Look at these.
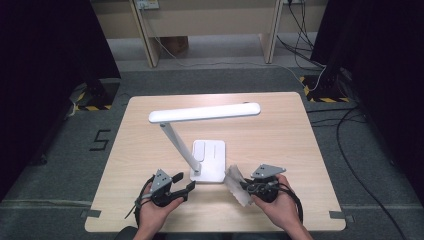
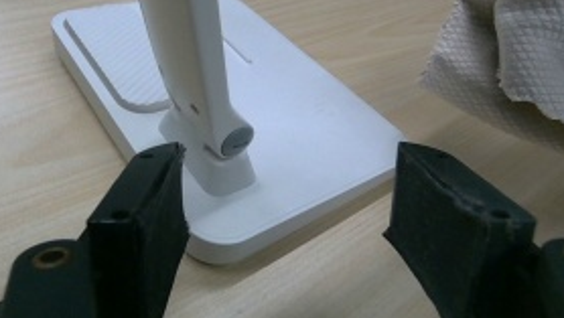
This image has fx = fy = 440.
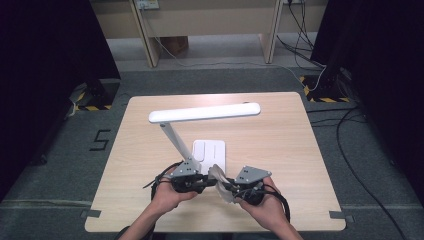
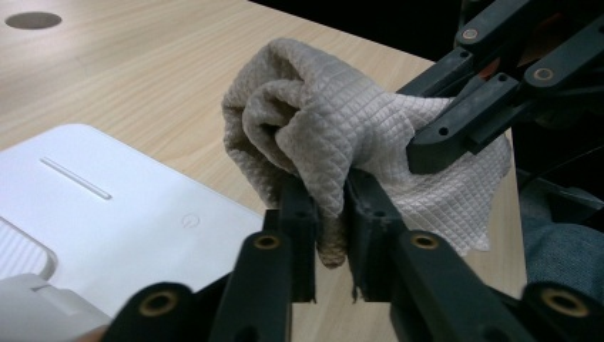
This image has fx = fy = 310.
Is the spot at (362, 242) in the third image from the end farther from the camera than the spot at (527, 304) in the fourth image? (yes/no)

Yes.

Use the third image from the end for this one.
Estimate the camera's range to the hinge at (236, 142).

6.1 in.

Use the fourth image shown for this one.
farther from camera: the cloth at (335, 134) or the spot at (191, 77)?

The spot at (191, 77).

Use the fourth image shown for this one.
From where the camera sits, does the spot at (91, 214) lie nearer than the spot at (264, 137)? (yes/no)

No.

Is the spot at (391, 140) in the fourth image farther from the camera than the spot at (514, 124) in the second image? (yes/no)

No.

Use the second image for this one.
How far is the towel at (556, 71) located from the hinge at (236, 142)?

5.0 in.

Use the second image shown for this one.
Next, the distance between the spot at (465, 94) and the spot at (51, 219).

7.0 in.

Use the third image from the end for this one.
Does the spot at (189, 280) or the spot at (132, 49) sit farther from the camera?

The spot at (132, 49).

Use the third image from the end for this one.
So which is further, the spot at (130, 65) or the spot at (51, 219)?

The spot at (130, 65).

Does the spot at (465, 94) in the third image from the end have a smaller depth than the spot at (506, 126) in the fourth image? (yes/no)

No.

